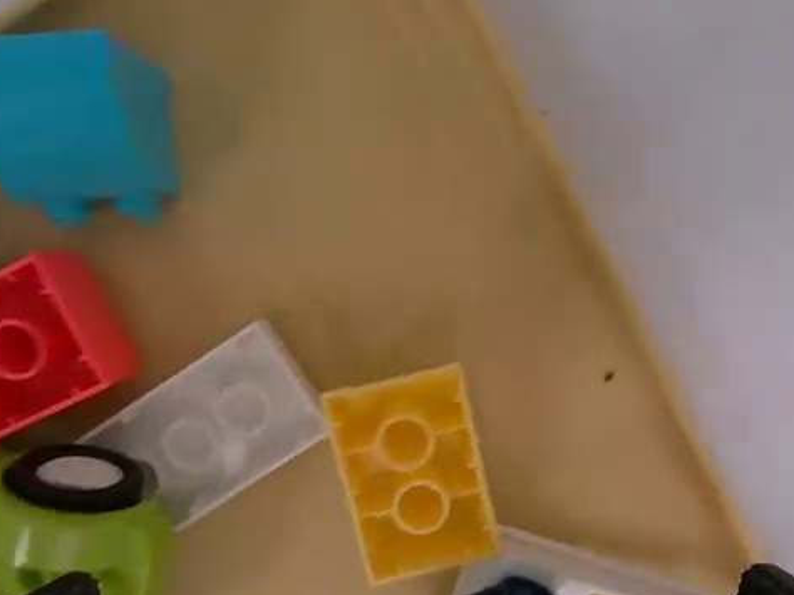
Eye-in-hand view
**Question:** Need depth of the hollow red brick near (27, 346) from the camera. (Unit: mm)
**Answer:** 148 millimetres.

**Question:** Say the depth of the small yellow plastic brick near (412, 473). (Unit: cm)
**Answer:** 14.8 centimetres.

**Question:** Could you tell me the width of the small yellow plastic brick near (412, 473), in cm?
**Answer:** 3.1 centimetres.

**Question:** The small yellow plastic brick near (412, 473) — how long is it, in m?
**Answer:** 0.046 metres.

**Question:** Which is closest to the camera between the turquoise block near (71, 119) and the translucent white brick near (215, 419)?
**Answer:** The turquoise block.

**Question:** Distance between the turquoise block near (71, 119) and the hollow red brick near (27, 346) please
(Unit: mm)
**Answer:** 53 millimetres.

